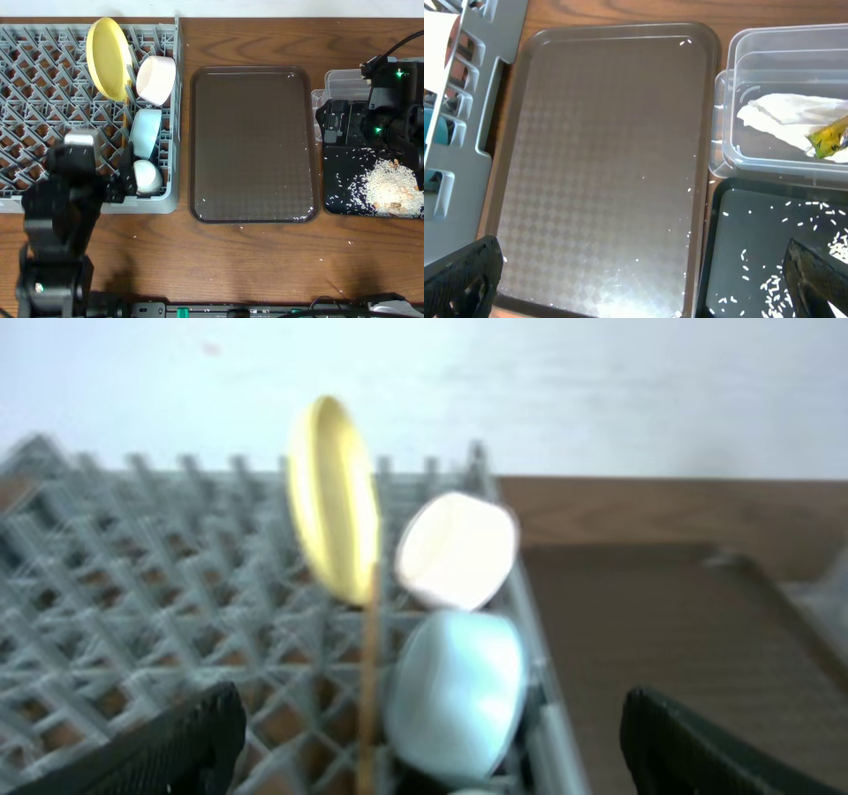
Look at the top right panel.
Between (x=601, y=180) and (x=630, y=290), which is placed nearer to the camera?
(x=630, y=290)

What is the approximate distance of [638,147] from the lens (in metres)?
0.383

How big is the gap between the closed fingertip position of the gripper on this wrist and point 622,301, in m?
0.292

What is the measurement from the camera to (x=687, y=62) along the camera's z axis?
388 mm

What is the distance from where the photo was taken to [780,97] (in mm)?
326

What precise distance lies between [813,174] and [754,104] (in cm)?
9.9

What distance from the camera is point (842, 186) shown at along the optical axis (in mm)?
309

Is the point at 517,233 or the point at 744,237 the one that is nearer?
the point at 744,237

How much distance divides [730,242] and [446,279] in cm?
31.2

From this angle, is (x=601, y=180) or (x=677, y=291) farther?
(x=601, y=180)

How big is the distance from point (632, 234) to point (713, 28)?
0.297 metres

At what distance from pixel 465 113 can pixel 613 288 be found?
0.306 m

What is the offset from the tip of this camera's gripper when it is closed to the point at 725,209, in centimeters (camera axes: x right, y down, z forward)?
(10.7, 2.6, 24.7)

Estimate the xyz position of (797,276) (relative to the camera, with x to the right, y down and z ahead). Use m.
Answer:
(0.048, 0.035, 0.084)

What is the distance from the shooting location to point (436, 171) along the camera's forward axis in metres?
0.365

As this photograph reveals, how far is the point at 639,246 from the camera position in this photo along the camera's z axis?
1.174 ft

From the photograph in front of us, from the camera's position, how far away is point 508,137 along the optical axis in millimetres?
434

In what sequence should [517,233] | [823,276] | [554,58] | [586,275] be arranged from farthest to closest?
[554,58]
[517,233]
[586,275]
[823,276]

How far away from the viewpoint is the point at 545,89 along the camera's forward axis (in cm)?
43.7

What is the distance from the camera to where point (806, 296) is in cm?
7.9

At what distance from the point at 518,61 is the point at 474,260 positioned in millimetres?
438

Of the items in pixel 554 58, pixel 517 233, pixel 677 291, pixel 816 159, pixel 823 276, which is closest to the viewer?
pixel 823 276

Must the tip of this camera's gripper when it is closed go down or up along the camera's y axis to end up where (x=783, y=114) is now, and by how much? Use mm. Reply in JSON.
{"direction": "up", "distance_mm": 85}

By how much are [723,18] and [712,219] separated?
270mm

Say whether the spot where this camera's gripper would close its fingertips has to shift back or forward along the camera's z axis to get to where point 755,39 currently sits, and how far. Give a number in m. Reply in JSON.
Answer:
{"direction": "forward", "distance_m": 0.184}

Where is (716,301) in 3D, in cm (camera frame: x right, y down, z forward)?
(9.2, 16.1, 32.5)

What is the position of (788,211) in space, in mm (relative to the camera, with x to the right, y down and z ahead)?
(174, 60, 324)
